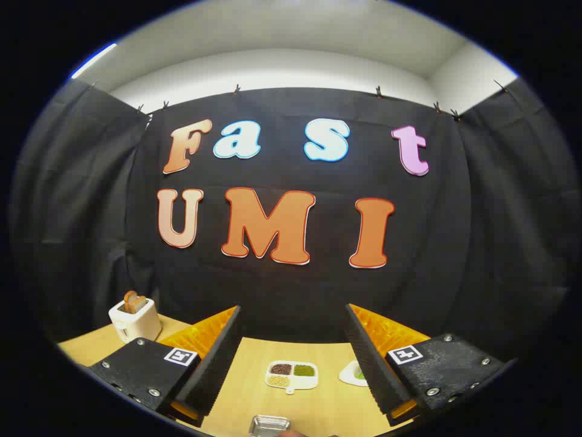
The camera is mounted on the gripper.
Q: Which is the more distant of the wooden table at x=254, y=364 and the small divided dish at x=291, y=375?
A: the wooden table
Q: i need the depth for the spot at x=237, y=151
Measure in m.
A: about 0.819 metres
Q: Find the depth of the spot at x=327, y=260. Measure in m.
A: about 0.743 metres
Q: depth of the spot at x=439, y=171
Measure in m.
A: about 0.717 metres
Q: Any idea how far the small divided dish at x=291, y=375 is from the wooden table at x=254, y=364? Measure in m.
A: about 0.139 metres
Q: How far would I have to move to get from the spot at x=237, y=151 to the spot at x=421, y=246 in a straight line? Measure in m.
A: about 0.926 metres
Q: What's the camera's distance to the spot at x=421, y=246? Measure in m.
A: about 0.706 metres
